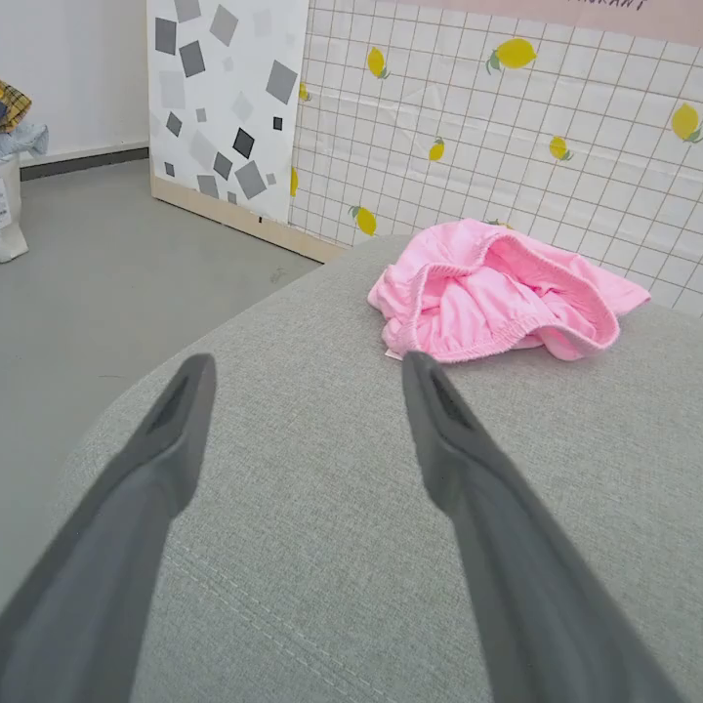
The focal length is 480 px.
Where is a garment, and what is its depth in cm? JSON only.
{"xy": [497, 293], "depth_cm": 36.3}
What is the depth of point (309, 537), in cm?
24.4
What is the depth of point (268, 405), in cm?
31.4
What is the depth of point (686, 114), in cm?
76.5
